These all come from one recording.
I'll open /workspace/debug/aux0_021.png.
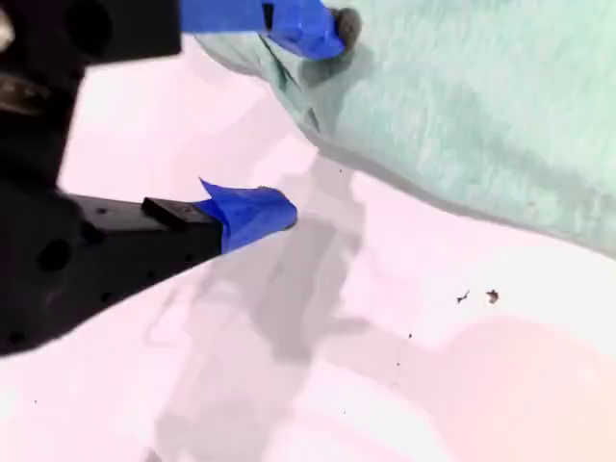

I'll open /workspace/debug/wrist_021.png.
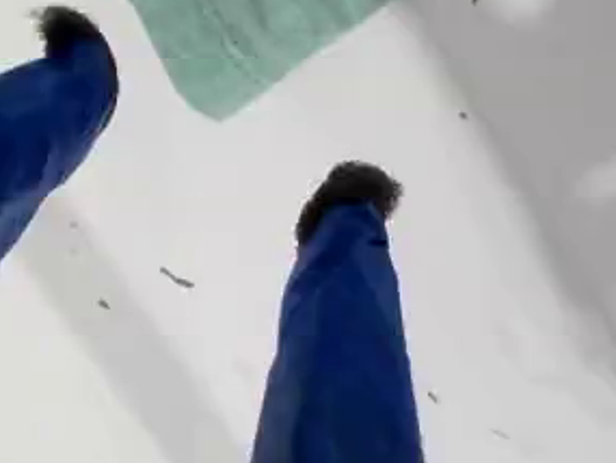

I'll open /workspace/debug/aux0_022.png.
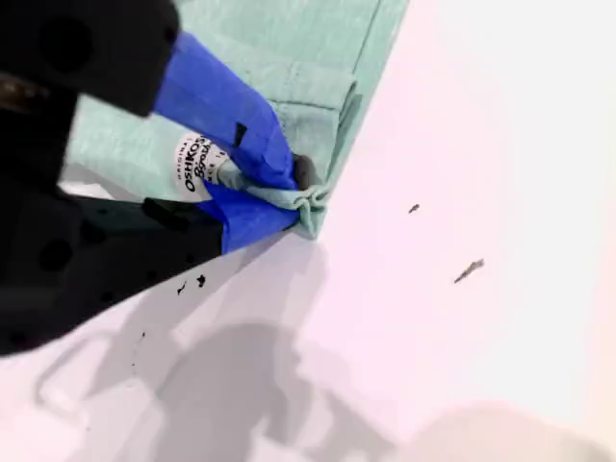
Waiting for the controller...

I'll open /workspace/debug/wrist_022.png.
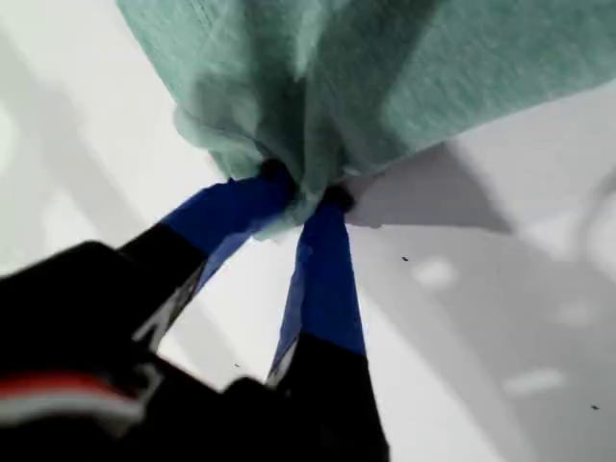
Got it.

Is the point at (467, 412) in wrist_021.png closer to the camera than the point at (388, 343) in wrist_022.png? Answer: no
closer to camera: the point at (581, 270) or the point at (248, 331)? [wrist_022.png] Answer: point at (581, 270)
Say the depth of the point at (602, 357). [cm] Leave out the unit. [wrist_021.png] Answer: 25.5
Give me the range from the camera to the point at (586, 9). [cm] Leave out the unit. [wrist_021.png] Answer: 21.3
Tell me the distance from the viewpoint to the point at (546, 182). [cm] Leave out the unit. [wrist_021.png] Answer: 23.6
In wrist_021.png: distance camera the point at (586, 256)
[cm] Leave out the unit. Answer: 24.1
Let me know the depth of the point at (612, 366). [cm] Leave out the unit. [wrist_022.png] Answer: 13.1
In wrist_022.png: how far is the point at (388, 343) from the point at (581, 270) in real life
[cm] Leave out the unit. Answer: 6.8
